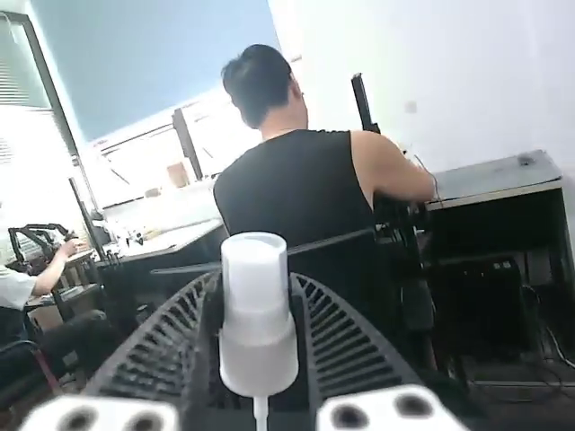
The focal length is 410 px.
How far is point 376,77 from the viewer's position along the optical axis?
1.748 metres

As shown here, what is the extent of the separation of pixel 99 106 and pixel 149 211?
30.31 inches

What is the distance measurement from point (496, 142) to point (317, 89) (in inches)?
31.42

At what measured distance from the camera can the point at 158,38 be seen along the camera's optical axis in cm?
227.3

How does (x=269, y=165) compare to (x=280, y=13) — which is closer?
(x=269, y=165)

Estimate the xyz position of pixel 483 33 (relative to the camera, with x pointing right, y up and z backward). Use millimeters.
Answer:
(728, 642, -1473)

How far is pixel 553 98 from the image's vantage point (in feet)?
4.482

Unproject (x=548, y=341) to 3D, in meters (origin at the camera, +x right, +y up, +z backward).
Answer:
(0.929, -0.451, -1.421)

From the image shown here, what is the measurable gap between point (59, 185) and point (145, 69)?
3.530 feet

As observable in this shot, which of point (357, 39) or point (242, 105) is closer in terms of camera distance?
point (242, 105)

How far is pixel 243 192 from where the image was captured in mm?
905

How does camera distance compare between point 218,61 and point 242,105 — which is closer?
point 242,105

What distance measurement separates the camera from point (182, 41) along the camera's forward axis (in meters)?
2.207

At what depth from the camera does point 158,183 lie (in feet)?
8.692

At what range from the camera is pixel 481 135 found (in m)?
1.601

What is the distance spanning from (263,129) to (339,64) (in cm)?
102.2

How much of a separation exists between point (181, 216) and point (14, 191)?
109.3 cm

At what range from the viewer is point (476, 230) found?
1.485 meters

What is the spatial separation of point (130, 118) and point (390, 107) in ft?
5.379

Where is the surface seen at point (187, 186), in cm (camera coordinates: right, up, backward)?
(-57.3, 15.7, -247.8)

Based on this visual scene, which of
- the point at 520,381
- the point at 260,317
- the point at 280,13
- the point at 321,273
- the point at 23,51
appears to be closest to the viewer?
the point at 260,317

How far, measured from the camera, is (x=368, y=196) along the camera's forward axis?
0.864m

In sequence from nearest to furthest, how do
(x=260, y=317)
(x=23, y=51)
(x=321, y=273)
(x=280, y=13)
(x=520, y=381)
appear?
(x=260, y=317) → (x=321, y=273) → (x=520, y=381) → (x=280, y=13) → (x=23, y=51)
